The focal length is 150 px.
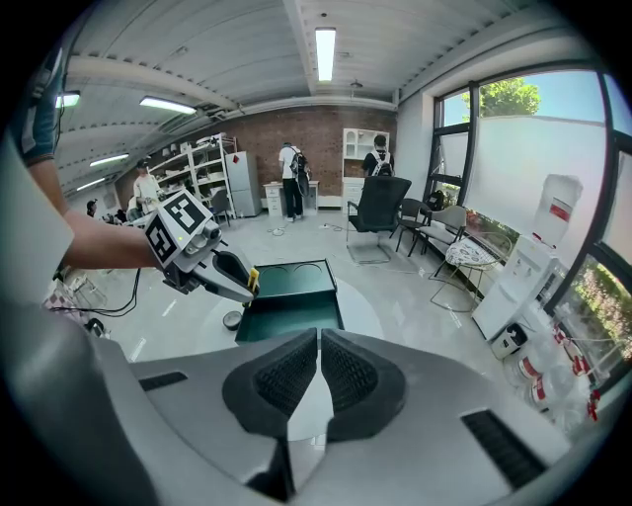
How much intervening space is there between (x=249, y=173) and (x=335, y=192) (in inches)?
99.15

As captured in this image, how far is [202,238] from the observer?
0.610 ft

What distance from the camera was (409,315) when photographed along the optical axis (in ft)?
4.19

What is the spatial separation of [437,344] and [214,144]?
18.398 feet

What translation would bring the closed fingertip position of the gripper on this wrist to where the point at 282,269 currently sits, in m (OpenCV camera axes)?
(-0.110, -0.004, 0.409)

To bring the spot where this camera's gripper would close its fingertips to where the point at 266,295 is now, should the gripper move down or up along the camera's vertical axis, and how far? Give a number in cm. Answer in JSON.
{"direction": "down", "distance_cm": 6.4}

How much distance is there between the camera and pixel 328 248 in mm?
2447

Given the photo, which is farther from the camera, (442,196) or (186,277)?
(442,196)

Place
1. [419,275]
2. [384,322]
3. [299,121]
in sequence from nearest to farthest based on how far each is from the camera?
[384,322] < [419,275] < [299,121]

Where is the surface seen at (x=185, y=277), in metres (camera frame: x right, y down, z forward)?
(-0.184, 0.031, 0.169)

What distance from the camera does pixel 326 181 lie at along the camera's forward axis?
13.568ft

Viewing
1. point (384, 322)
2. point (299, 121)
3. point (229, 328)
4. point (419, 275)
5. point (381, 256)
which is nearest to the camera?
point (229, 328)

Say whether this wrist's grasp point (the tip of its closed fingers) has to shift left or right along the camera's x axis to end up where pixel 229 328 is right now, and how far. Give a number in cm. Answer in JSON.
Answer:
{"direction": "left", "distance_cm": 25.8}

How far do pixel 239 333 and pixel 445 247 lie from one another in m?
2.93

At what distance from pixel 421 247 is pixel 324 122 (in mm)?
3940

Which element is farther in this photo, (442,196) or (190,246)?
(442,196)

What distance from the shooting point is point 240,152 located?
10.339 ft

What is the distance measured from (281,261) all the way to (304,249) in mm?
460

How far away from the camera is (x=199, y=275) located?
0.16 meters

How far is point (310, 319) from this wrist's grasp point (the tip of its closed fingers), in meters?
0.34

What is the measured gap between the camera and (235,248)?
22.8 centimetres

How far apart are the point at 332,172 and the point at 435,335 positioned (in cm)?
434.6

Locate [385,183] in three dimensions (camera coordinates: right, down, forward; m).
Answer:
(0.758, -0.788, 1.447)

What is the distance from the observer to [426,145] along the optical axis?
2.36 metres

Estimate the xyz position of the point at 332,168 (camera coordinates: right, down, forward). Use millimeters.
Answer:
(465, -2504, 3919)

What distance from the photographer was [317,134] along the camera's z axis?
3427 mm

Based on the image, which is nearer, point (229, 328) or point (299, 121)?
point (229, 328)
